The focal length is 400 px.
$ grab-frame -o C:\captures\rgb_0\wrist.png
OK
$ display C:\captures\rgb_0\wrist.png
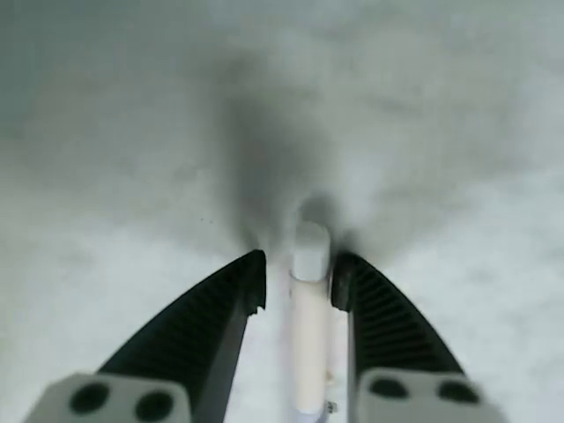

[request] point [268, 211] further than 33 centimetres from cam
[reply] no
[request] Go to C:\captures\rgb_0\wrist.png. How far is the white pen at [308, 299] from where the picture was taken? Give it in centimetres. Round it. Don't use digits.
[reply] fifteen centimetres
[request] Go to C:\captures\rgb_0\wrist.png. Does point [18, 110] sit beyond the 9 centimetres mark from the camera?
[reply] yes
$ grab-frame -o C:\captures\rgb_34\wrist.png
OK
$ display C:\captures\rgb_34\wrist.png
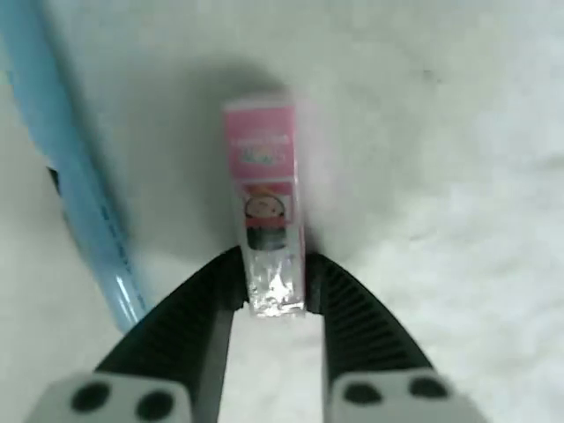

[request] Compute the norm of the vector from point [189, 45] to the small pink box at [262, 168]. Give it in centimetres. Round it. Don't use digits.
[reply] four centimetres
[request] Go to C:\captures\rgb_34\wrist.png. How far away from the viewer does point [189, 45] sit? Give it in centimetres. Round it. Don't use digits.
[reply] ten centimetres
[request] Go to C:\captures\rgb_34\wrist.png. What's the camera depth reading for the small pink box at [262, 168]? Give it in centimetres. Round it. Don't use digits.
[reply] ten centimetres
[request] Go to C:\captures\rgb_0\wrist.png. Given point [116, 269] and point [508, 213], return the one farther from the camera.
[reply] point [116, 269]
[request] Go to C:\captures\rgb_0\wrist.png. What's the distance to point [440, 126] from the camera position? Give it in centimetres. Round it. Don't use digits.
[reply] twelve centimetres
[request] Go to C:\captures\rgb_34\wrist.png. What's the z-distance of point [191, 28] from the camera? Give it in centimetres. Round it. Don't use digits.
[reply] ten centimetres
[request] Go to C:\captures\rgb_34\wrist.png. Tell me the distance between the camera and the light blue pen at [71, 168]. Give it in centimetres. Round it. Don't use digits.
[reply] twelve centimetres
